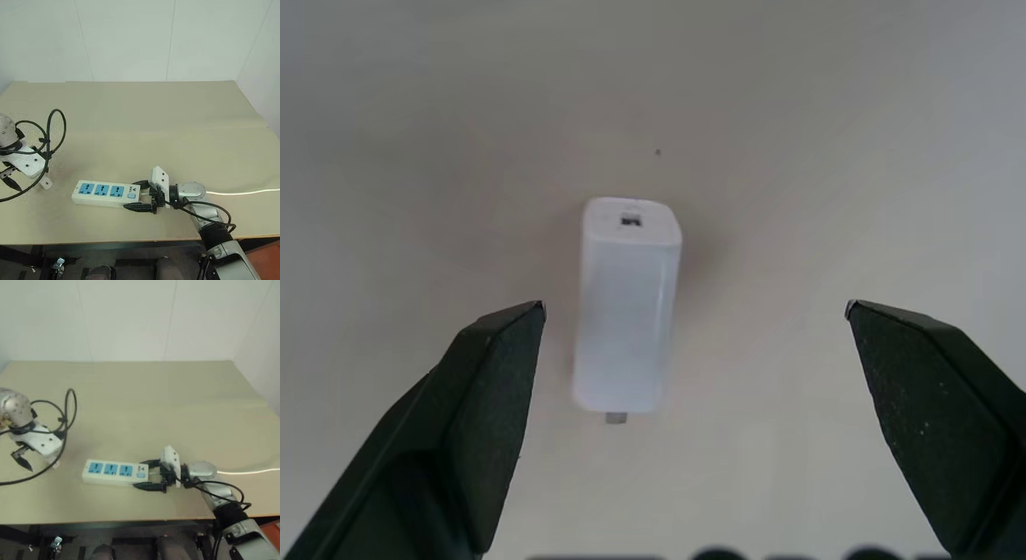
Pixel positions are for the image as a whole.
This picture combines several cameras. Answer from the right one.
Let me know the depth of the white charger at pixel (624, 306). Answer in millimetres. Around 108 mm.
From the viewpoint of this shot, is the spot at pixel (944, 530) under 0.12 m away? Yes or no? yes
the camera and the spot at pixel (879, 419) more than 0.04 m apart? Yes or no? yes
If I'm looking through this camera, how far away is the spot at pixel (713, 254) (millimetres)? About 133 mm.
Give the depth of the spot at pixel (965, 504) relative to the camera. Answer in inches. 2.6 in from the camera.
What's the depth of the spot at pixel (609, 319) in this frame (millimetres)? The camera is 109 mm from the spot at pixel (609, 319).
